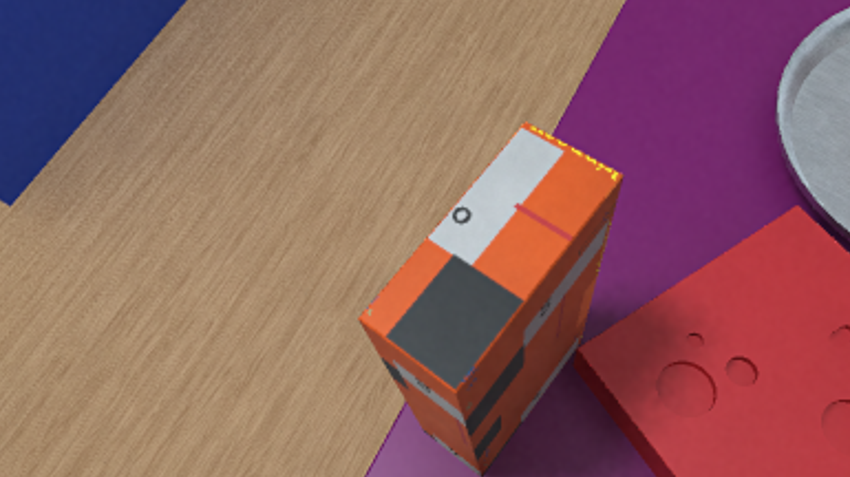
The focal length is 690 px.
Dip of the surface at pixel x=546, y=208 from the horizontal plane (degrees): 0
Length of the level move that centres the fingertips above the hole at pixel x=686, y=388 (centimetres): 15.8
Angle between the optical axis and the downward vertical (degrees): 27
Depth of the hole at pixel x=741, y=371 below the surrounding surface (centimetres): 0.6
